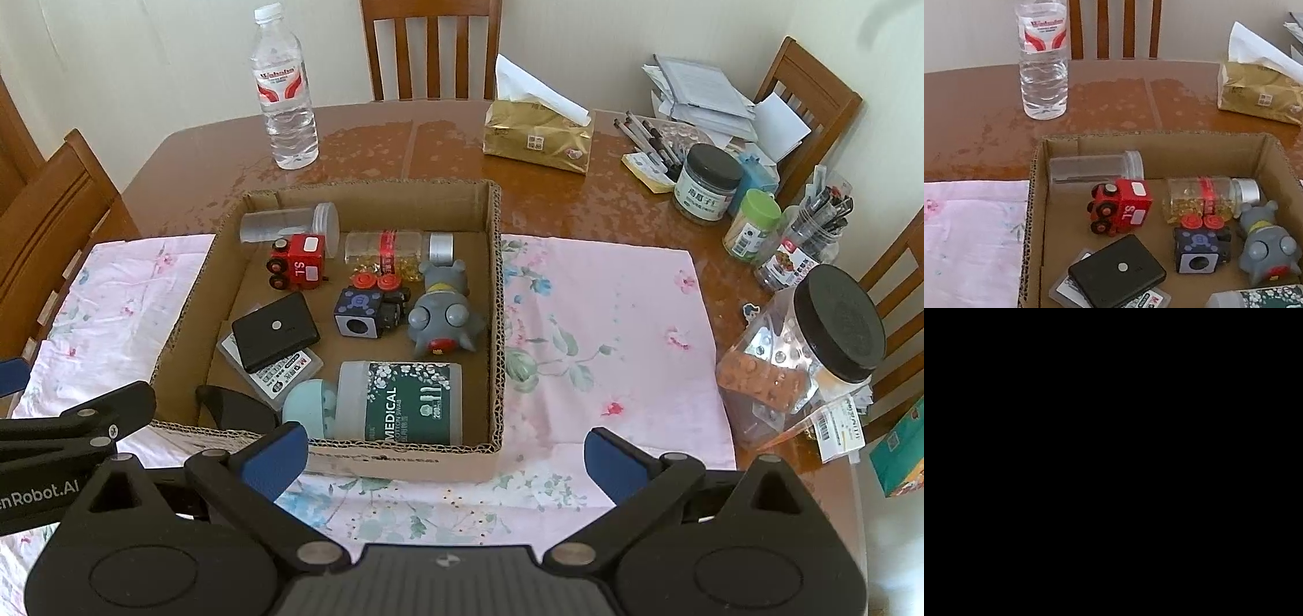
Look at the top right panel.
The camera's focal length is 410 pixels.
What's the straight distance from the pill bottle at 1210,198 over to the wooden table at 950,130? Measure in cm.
~36.4 cm

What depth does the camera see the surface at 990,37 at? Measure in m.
~1.284 m

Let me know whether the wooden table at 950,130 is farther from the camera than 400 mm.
yes

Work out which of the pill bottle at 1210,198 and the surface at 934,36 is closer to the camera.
the pill bottle at 1210,198

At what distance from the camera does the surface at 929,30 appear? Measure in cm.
~123.2 cm

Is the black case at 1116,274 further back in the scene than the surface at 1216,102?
no

